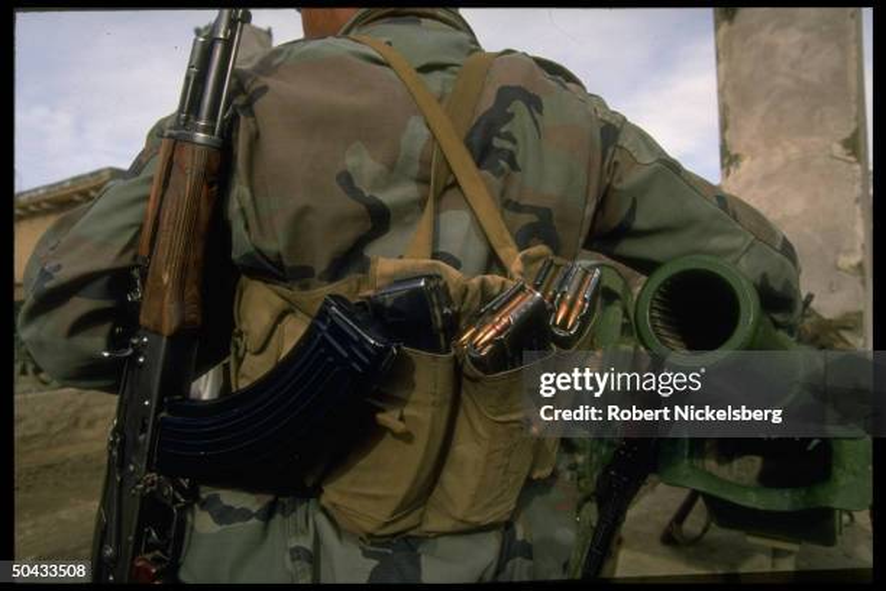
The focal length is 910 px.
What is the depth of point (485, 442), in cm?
83.0
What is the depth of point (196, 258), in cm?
87.4
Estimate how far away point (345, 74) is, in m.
0.853
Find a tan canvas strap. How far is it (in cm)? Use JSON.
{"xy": [450, 154], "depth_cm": 83.7}
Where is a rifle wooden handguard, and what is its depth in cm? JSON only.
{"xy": [178, 235], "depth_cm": 85.8}
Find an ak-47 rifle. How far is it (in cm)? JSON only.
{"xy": [167, 322], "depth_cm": 87.8}
